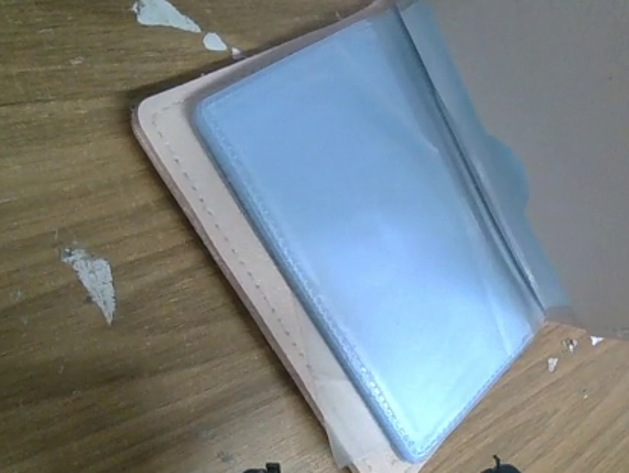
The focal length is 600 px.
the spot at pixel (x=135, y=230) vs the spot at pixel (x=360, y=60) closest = spot at pixel (x=135, y=230)
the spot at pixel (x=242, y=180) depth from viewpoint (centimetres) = 13
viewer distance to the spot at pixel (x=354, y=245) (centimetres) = 14
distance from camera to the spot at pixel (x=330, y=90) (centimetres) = 14
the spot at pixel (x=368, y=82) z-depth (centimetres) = 15
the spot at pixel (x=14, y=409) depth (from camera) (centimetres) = 10
